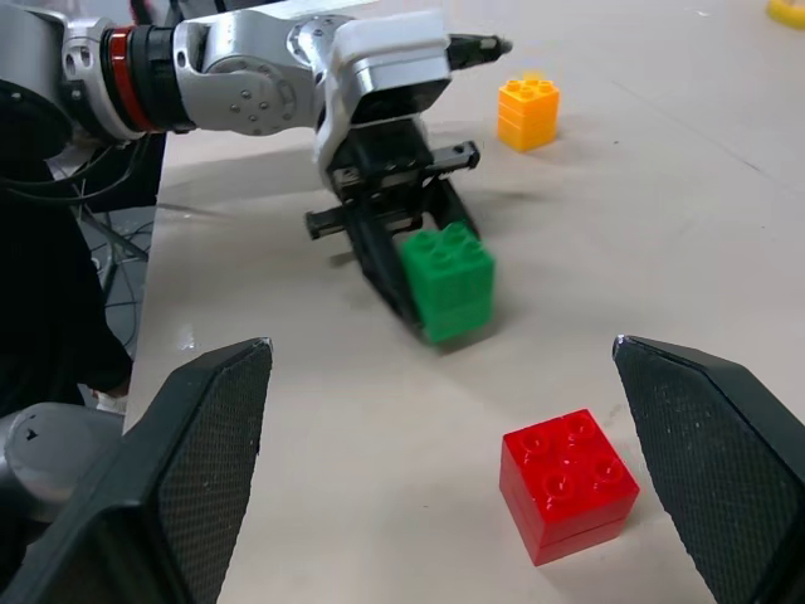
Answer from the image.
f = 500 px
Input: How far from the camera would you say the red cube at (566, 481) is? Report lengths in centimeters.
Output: 15.5
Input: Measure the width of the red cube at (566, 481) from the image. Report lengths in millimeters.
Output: 43
